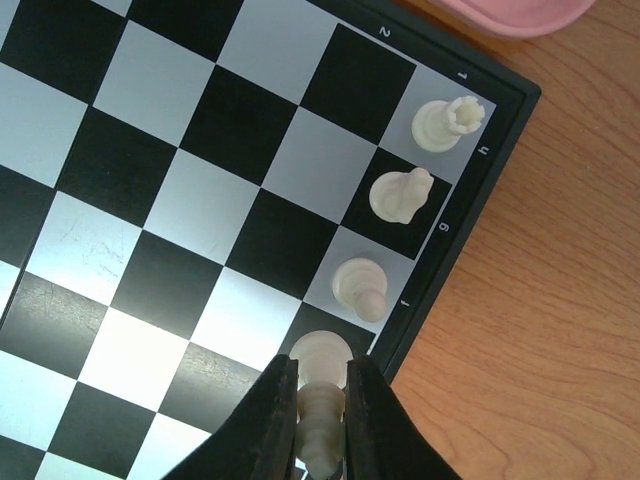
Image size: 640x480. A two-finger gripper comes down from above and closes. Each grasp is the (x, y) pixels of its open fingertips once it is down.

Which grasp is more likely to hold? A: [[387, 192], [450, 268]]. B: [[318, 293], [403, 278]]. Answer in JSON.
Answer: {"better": "B", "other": "misses"}

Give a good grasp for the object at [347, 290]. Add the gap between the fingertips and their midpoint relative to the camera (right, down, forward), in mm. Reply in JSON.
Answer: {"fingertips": [[332, 250], [386, 320]], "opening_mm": 33, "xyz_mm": [14, 17, 139]}

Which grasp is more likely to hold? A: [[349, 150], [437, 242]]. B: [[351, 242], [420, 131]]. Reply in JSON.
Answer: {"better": "A", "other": "blocked"}

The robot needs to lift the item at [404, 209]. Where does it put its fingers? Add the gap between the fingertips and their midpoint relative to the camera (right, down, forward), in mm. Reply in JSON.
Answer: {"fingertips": [[350, 194], [439, 197]], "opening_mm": 32, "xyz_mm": [26, -15, 137]}

